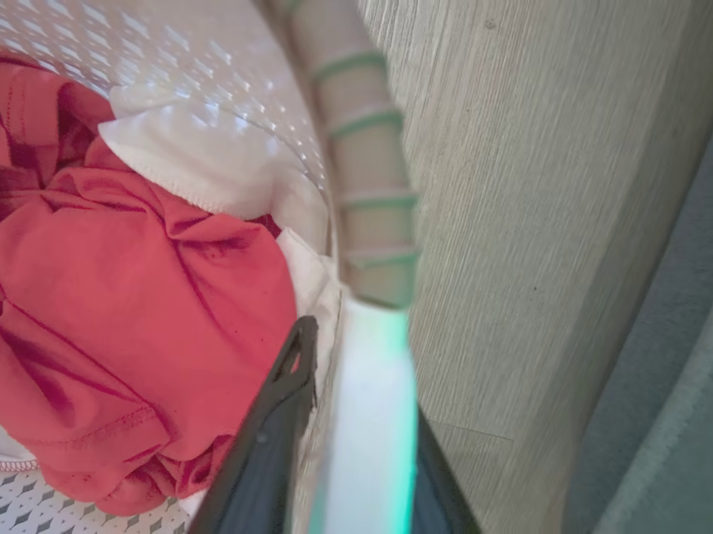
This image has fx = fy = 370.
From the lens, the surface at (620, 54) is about 23.5 centimetres away.
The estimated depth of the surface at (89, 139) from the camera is 17.5 centimetres.
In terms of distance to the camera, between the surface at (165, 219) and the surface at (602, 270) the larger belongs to the surface at (602, 270).
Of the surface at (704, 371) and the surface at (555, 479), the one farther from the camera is the surface at (555, 479).
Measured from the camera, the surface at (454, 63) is 24.2 centimetres away.
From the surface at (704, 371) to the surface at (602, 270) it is 13.4 centimetres.
